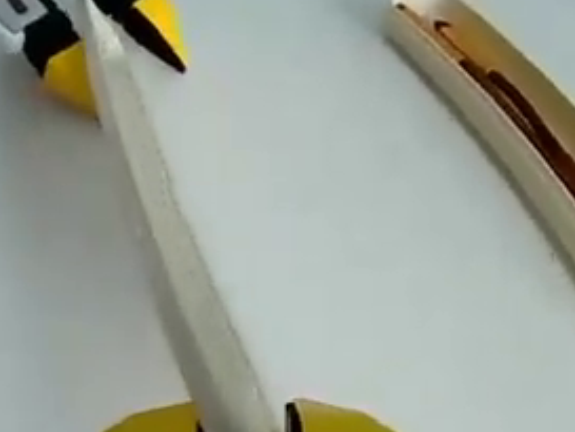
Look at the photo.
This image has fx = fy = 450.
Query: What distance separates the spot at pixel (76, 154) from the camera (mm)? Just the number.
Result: 204
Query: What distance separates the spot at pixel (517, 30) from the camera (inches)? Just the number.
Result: 10.5
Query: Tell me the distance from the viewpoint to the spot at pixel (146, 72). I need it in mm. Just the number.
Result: 238
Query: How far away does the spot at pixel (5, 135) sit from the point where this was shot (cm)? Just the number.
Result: 21.4
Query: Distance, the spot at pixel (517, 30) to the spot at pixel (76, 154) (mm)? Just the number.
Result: 294
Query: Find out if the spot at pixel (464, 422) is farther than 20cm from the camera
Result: nope
